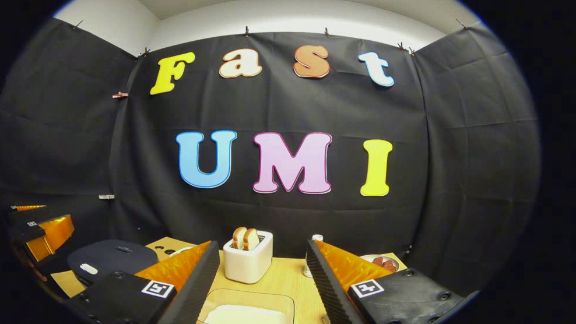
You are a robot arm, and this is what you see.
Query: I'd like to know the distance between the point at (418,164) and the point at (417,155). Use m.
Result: approx. 0.058 meters
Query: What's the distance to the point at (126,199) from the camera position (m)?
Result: approx. 0.729 meters
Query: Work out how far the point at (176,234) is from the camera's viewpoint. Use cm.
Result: approx. 79.0 centimeters
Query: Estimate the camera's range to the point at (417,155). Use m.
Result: approx. 0.852 meters
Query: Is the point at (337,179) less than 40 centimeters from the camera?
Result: no
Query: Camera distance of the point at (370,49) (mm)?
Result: approx. 906 millimeters
